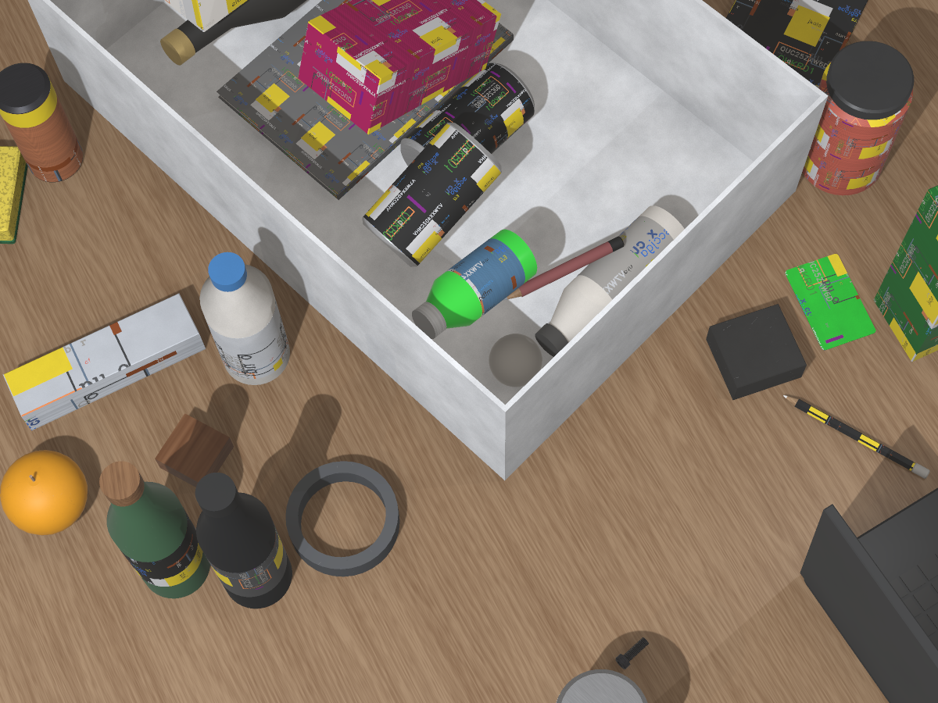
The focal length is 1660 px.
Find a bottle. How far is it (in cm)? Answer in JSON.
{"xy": [241, 543], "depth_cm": 127.9}
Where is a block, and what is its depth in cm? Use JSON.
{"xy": [194, 451], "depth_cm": 145.4}
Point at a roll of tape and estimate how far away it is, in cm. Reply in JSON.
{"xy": [326, 479], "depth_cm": 145.0}
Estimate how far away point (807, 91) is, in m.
1.427
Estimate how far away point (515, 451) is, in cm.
142.2
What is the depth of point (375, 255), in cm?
155.0
